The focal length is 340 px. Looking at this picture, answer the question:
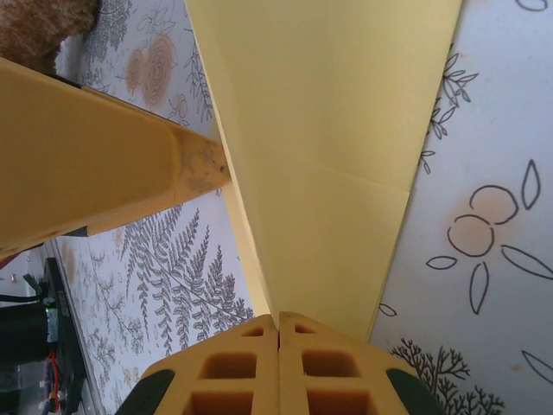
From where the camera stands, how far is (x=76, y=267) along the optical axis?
0.35 metres

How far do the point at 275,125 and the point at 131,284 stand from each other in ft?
0.59

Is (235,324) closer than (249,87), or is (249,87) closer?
(249,87)

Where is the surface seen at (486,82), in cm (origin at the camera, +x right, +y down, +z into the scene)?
(4.5, -2.7, 7.3)

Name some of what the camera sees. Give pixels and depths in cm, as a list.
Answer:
- sheet [328, 130]: 9.5 cm

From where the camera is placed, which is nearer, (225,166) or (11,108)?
(11,108)

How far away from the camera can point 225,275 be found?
0.476 feet

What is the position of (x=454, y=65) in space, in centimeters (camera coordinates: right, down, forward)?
(4.1, -3.3, 7.8)

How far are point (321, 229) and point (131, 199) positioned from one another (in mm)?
50

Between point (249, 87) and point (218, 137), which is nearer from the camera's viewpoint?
point (249, 87)

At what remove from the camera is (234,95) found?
0.10 m

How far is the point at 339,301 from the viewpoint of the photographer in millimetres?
94

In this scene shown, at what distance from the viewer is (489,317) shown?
71 mm

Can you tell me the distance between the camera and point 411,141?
84 millimetres

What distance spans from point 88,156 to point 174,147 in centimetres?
1.8

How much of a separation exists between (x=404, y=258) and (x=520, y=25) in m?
0.06

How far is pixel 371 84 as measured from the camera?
0.09m

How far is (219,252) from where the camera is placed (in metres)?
0.15
